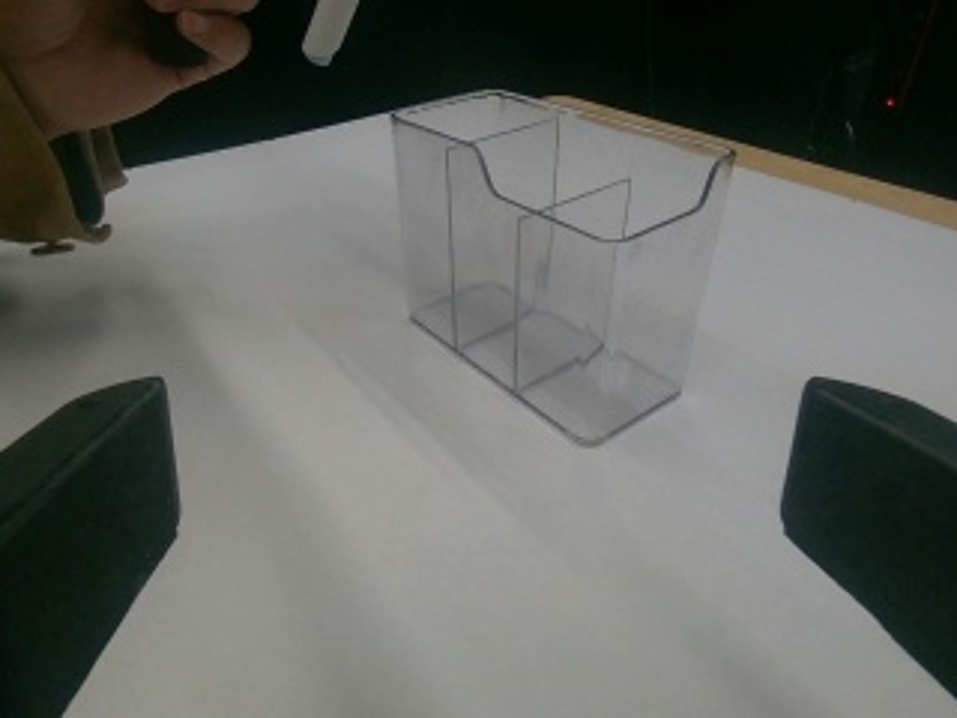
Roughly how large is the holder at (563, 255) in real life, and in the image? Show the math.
Real size ~ 13.0 cm
Edge pixels: (402, 235), (702, 304)
Apparent size = sqrt((702 - 402)**2 + (304 - 235)**2) = 308 px
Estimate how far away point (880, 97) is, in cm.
184.9
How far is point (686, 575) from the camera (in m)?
0.200
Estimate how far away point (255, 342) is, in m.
0.324
